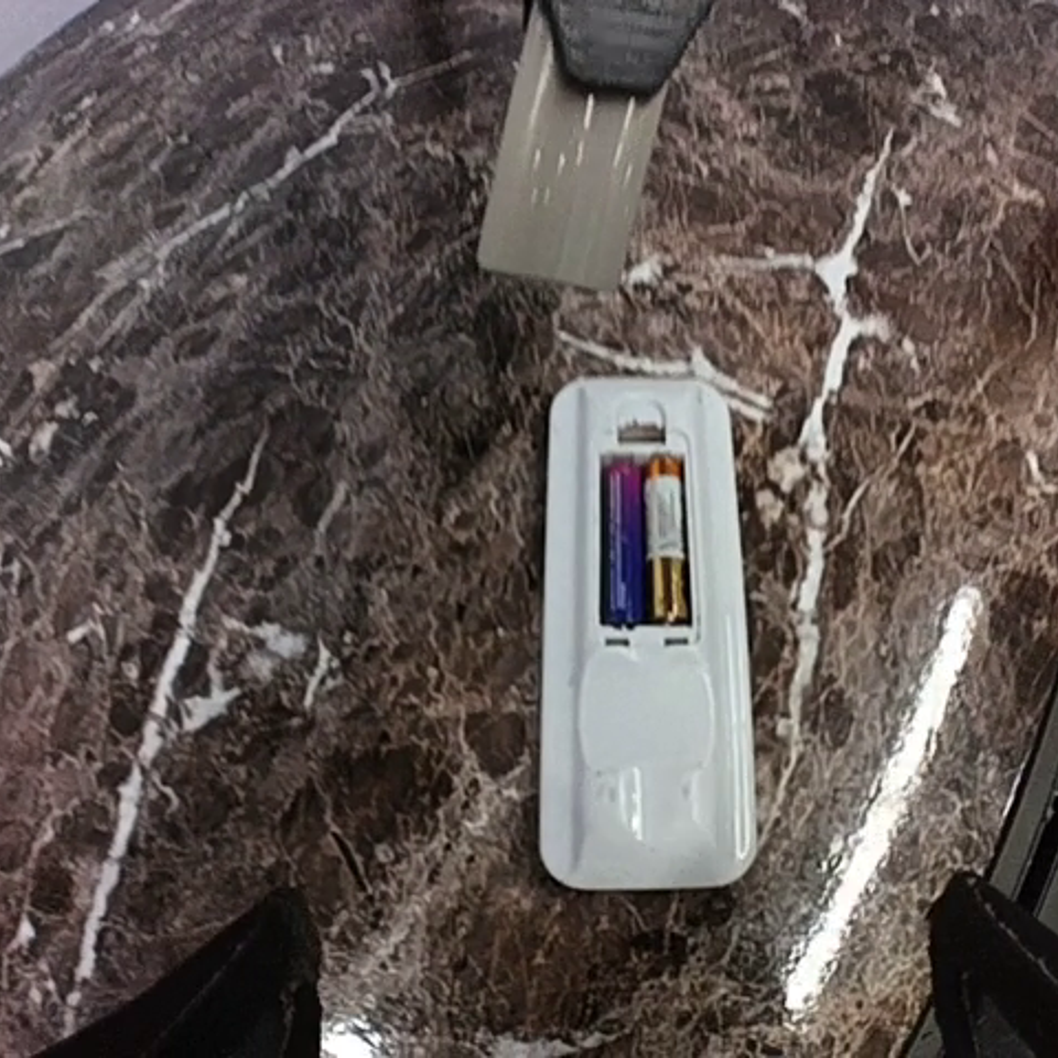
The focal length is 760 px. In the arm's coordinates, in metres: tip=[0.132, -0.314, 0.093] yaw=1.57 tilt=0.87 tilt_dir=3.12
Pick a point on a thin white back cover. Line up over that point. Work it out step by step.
Thin white back cover: pixel (567, 177)
Spot straight below the gripper: (617, 908)
Offset right in the picture ≈ -0.007 m
Offset up in the picture ≈ 0.104 m
Picture right, in the arm's axes = (cos(yaw), sin(yaw)) = (cos(1.57), sin(1.57)) = (0.001, 1.000)
Picture up, in the arm's axes = (-sin(yaw), cos(yaw)) = (-1.000, 0.001)
Move = offset right × picture right + offset up × picture up = -0.007 × (0.001, 1.000) + 0.104 × (-1.000, 0.001) = (-0.104, -0.007) m
Target = tip + move = (0.132, -0.314) + (-0.104, -0.007) = (0.028, -0.321) m
Length of the move = √((-0.104)² + (-0.007)²) = 0.104 m
Lined up to begin with (within 0.02 m)? 0.104 ≥ 0.02, so no
